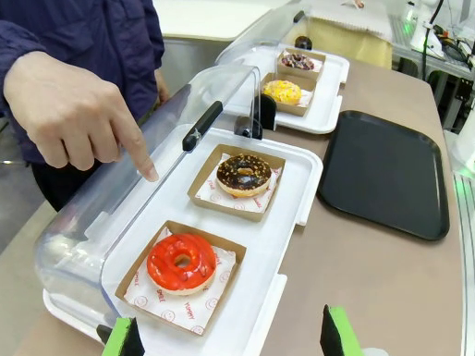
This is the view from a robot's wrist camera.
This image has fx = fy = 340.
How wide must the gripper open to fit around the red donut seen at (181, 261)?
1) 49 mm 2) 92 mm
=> 2
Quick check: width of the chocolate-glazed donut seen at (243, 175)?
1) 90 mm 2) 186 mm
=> 1
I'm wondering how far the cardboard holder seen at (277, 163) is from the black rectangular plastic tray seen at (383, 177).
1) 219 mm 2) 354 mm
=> 1
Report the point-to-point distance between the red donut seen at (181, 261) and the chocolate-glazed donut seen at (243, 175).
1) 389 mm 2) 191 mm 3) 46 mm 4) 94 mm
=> 2
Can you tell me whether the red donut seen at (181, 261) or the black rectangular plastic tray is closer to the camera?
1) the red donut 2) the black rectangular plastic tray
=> 1
